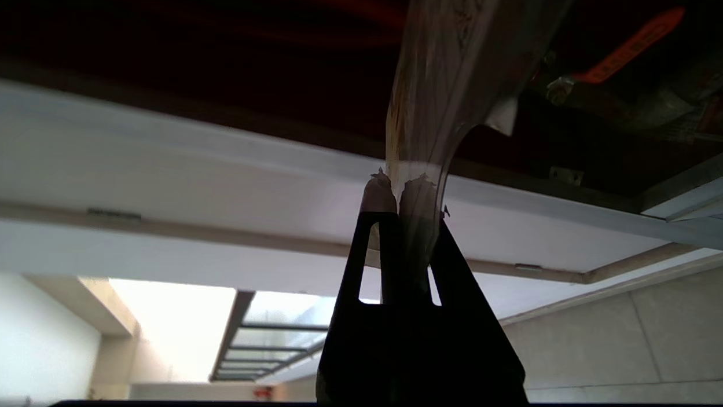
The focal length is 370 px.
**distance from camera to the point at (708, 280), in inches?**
~42.5 inches

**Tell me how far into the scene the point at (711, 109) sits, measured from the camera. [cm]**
~32.6 centimeters

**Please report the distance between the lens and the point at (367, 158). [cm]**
~27.8 centimeters

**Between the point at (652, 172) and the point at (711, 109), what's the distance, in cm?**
~6.8 centimeters

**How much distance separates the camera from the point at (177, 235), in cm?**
~89.0 centimeters

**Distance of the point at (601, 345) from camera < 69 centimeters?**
No

